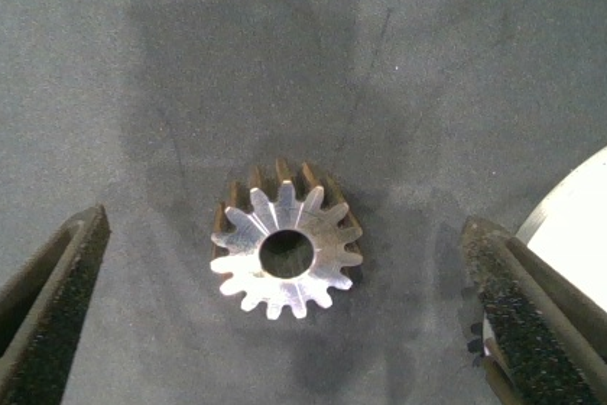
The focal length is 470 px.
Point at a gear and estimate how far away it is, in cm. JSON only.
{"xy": [285, 252], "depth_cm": 14.3}
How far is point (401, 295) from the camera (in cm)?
16.8
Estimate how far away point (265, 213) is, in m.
0.13
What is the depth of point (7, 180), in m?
0.15
